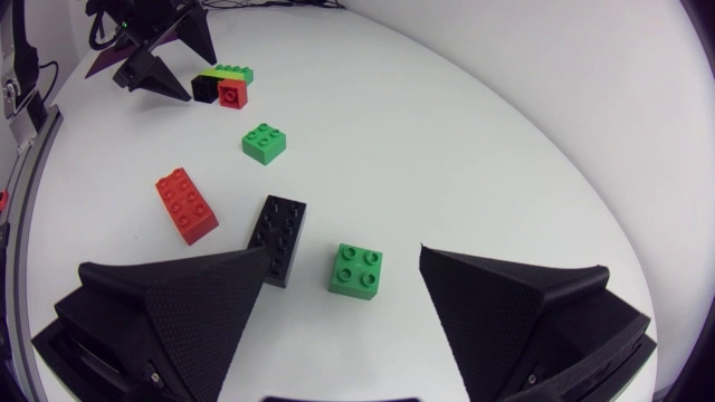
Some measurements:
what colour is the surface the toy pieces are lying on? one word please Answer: white
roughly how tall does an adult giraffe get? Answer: an adult giraffe usually gets to about 4.5 to 5.5 metres tall.
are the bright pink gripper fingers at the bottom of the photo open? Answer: they're open, but black, not pink
What's the grasp width for the single green brick @ <355, 268>? Answer in m. Answer: 0.031m
How far does the camera sit from the single green brick @ <355, 268>? Answer in m. Answer: 0.166m
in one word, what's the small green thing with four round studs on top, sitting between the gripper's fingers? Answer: brick
